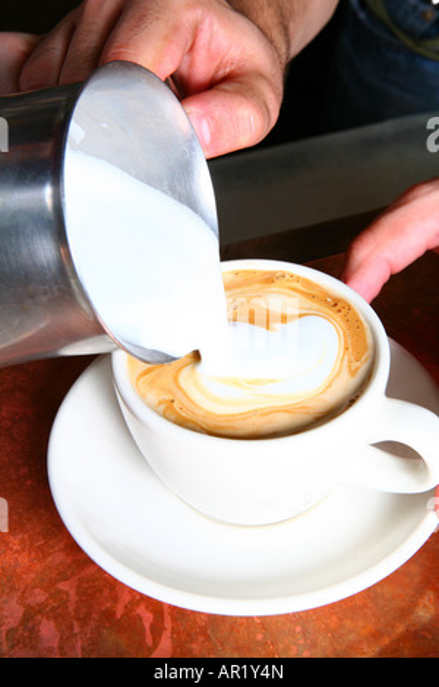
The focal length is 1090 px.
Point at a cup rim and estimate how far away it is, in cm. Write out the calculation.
Location: (319, 429)
Opposite edges: (126, 405), (384, 335)
Size in pixels = sqrt((384 - 126)^2 + (405 - 335)^2) = 267 px
Real size: about 9.4 cm
Depth = focal length * real size / size in pixels = 1090 * 9.4 / 267 = 38.4 cm
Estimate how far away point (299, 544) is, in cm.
38.3
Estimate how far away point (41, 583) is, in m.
0.39
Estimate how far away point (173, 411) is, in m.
0.38
